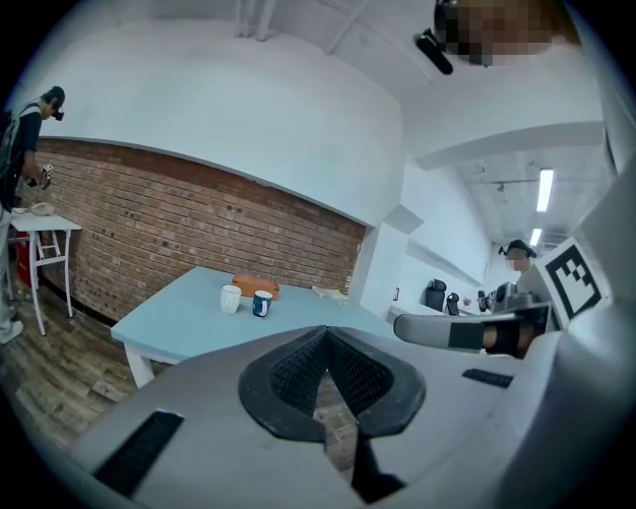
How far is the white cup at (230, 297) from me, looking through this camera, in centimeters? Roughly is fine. 50 centimeters
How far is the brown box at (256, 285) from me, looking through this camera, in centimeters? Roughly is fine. 73 centimeters
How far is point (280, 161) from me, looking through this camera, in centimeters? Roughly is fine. 90 centimeters
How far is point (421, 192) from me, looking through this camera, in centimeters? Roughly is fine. 116 centimeters
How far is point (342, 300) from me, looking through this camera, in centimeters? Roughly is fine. 113 centimeters
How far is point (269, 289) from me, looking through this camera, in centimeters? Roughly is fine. 76 centimeters
